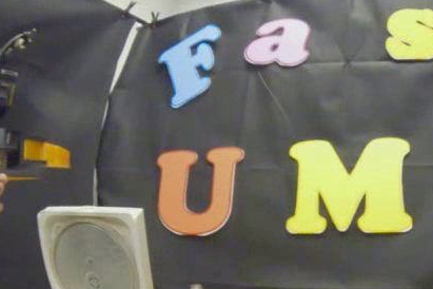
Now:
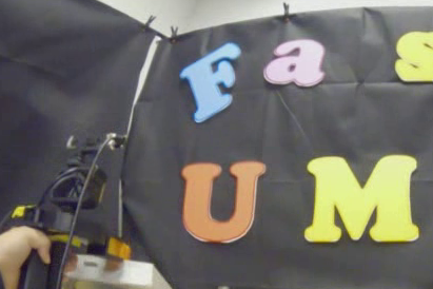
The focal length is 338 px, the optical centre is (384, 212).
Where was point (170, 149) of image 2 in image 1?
[146, 137]
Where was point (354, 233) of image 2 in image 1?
[341, 224]
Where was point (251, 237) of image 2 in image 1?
[229, 229]
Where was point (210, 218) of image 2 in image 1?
[186, 209]
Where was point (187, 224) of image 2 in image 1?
[162, 216]
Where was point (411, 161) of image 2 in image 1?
[403, 145]
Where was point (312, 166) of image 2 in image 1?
[294, 150]
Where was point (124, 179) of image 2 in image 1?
[100, 169]
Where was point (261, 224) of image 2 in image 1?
[240, 214]
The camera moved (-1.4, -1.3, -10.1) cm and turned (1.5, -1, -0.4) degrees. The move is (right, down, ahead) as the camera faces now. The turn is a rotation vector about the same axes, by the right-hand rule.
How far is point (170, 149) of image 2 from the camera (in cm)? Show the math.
Match in image 1: (146, 137)
Lens distortion: too large to triangulate
Estimated depth: about 109.9 cm
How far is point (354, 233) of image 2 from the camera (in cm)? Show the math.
Match in image 1: (341, 224)
Lens distortion: small
Without the rotation = (341, 224) rotated by (-1.5, 1, 0.4) degrees = (347, 233)
Shift in x = 347 - 354 = -7 px, too small to triangulate
Estimated depth: about 105.6 cm
